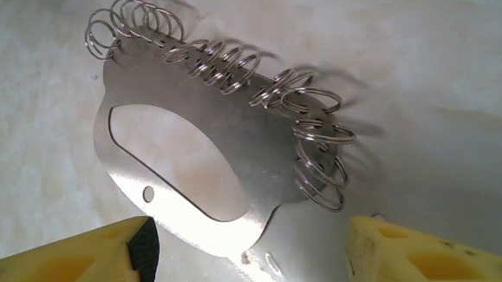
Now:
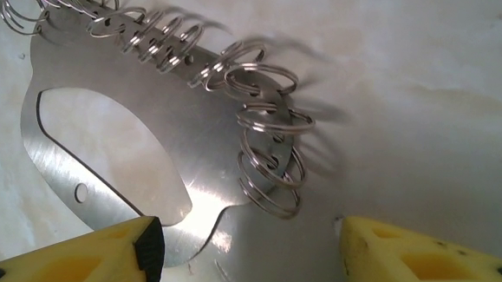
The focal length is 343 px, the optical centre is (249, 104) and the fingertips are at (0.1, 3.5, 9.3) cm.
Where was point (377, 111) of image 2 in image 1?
[407, 127]
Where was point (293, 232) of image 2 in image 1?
[339, 223]
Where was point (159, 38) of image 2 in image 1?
[221, 65]
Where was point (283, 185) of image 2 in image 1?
[332, 184]
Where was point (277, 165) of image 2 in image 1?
[323, 170]
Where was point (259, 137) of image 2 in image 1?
[308, 147]
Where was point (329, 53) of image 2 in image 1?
[367, 79]
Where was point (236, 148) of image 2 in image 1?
[290, 155]
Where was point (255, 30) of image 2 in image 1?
[303, 60]
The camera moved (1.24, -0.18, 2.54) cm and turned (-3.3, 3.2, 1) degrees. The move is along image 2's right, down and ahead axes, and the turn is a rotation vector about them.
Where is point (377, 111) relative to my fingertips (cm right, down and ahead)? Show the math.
In image 1: (407, 127)
Lens distortion: small
Without the rotation = (407, 127) rotated by (3.3, -3.2, -1) degrees = (384, 104)
Parallax in x = 384 − 377 = 7 px, too small to triangulate
Estimated depth ≈ 9.7 cm
Right of the camera = (x − centre x) × depth ÷ focal length = (377 − 249) × 9.7 ÷ 343 = 3.6 cm
Down from the camera = (y − centre y) × depth ÷ focal length = (111 − 104) × 9.7 ÷ 343 = 0.2 cm
Offset = (right, down, depth) − fingertips = (3.6, 0.2, 9.7) − (0.1, 3.5, 9.3) = (3.5, -3.3, 0.4) cm
Between the fingers? no
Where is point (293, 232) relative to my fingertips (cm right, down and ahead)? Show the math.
In image 1: (339, 223)
Lens distortion: small
Without the rotation = (339, 223) rotated by (3.3, -3.2, -1) degrees = (319, 199)
Parallax in y = 199 − 232 = -33 px
Pixels from centre = 199 − 104 = 95 px
Depth = (focal length × move down − pixels from centre × move ahead) ÷ parallax = (343 × (-0.18) − 95 × 2.54) ÷ (-33) = (-61.74 − 241.3) ÷ (-33) = -303.04 ÷ (-33) = 9.2 cm
Right of the camera = (x − centre x) × depth ÷ focal length = (293 − 249) × 9.2 ÷ 343 = 1.2 cm
Down from the camera = (y − centre y) × depth ÷ focal length = (232 − 104) × 9.2 ÷ 343 = 3.4 cm
Offset = (right, down, depth) − fingertips = (1.2, 3.4, 9.2) − (0.1, 3.5, 9.3) = (1.1, -0.1, -0.1) cm
Between the fingers? yes
